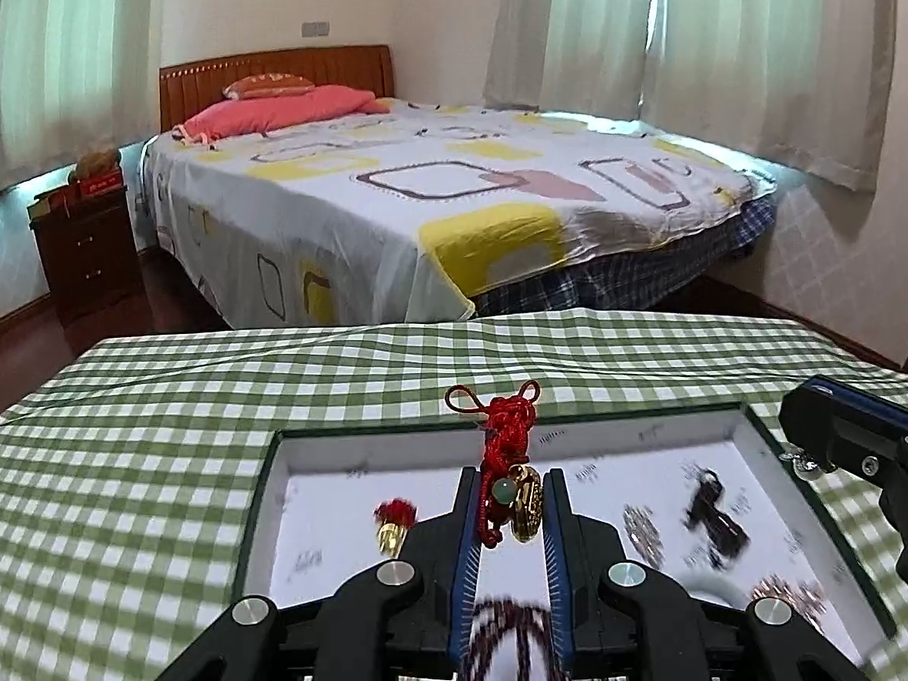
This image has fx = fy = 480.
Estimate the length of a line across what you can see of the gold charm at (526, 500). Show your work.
Real size ≈ 2.0 cm
Edge pixels: (525, 464), (529, 541)
Size in pixels = √((529 − 525)² + (541 − 464)²) = 77 px
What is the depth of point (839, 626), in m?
0.202
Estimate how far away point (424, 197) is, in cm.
60.0
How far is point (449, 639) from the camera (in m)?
0.067
